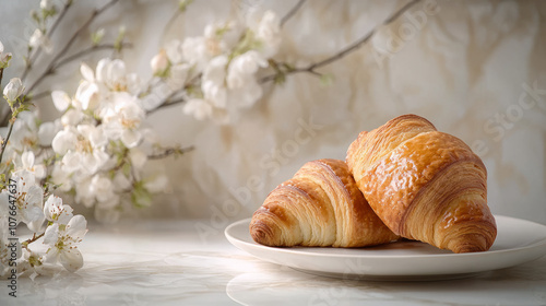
Input: Can you estimate how wide the croissant at (424,184) actually is?
a: 7.9 centimeters b: 14.1 centimeters c: 25.1 centimeters d: 4.4 centimeters
Output: a
Input: Could you estimate how far the croissant at (424,184) is from the camera?
a: 106.2 centimeters b: 64.7 centimeters
Output: b
